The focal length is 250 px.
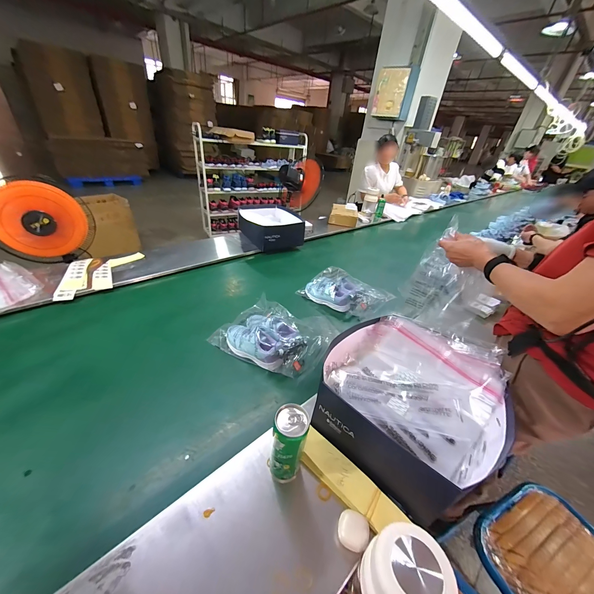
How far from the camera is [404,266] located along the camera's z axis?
4.002 ft

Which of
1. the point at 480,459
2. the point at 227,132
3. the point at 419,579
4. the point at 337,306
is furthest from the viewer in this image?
the point at 227,132

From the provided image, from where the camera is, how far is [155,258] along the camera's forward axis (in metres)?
1.069

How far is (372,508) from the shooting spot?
412 millimetres

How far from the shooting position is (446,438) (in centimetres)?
48.6

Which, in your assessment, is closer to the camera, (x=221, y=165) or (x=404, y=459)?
(x=404, y=459)

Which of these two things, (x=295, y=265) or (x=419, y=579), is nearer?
(x=419, y=579)

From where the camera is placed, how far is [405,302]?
77.1 centimetres

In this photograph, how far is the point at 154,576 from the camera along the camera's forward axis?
0.337 meters

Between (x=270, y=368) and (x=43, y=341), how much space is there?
2.055 feet

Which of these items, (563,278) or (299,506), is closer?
(563,278)

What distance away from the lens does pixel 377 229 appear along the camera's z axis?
1.902 m

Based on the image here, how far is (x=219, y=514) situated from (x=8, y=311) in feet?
2.835

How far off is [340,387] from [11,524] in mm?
578

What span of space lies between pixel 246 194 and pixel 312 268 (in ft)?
5.944

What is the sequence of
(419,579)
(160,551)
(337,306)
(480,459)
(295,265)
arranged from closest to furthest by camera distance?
(419,579)
(160,551)
(480,459)
(337,306)
(295,265)

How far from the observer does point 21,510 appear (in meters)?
0.404

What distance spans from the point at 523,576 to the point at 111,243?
2.878 metres

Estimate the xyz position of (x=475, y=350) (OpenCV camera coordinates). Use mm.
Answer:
(399, 120, 562)

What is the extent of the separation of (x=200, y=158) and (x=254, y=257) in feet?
5.623

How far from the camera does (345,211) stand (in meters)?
1.705

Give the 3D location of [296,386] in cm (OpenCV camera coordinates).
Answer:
(-0.2, 22.9, 64.1)

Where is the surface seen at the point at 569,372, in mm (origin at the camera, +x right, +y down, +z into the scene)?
(499, 138, 461)
